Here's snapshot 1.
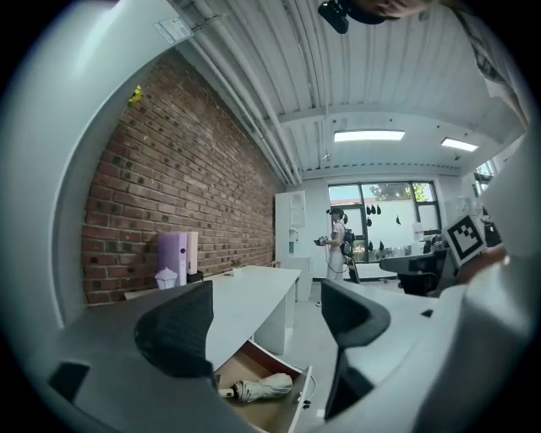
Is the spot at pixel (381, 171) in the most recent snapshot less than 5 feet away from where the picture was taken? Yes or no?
no
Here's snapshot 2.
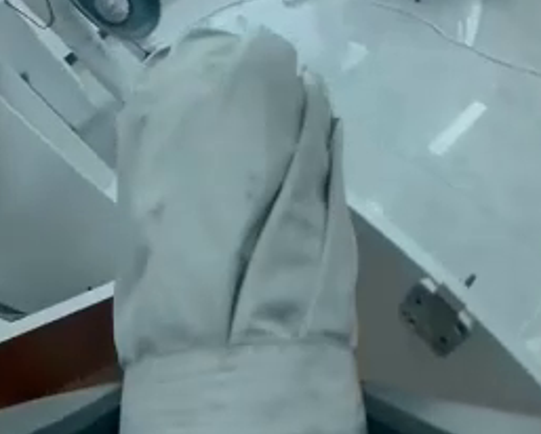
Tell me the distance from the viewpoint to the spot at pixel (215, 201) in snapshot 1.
approx. 3.5 feet
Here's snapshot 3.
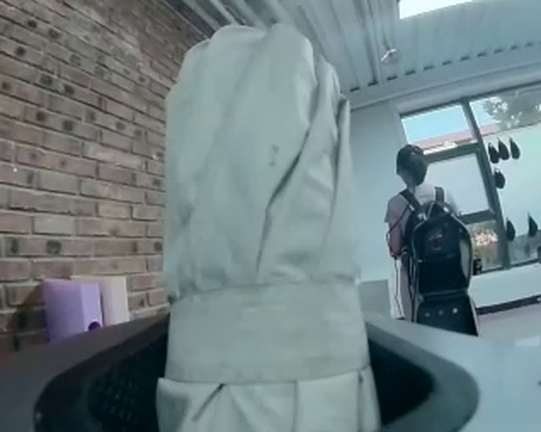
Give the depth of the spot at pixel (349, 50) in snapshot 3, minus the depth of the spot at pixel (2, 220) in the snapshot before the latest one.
5.6 feet
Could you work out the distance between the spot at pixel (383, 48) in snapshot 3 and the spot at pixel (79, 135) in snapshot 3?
approx. 9.3 feet
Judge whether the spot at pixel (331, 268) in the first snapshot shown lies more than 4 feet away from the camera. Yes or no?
yes
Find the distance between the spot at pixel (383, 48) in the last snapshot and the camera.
approx. 7.4 feet
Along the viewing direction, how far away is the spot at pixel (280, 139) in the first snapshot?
approx. 5.7 feet
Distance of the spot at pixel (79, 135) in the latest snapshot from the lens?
approx. 2.1 feet
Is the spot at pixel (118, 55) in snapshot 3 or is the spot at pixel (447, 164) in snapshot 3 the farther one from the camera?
the spot at pixel (447, 164) in snapshot 3
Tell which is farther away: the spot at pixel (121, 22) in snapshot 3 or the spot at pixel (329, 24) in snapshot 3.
the spot at pixel (329, 24) in snapshot 3
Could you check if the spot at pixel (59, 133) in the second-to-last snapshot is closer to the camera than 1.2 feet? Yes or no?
no
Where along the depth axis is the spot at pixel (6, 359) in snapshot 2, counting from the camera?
approx. 0.6 feet
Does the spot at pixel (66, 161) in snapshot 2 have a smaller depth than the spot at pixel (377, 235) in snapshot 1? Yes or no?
yes
